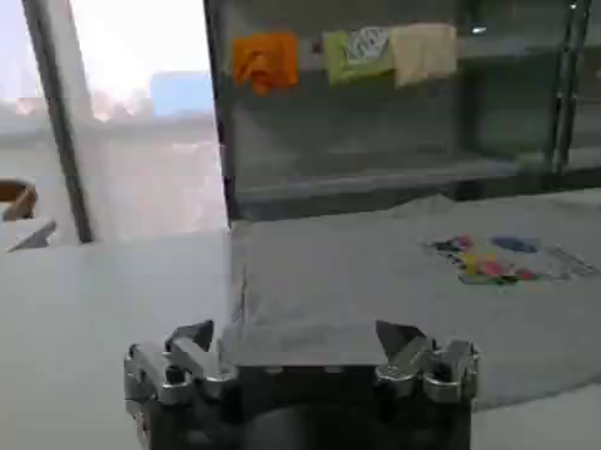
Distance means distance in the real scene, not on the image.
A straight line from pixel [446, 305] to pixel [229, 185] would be 0.785 meters long.
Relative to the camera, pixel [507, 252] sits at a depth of 0.516 meters.
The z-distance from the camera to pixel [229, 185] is 1.089 meters.
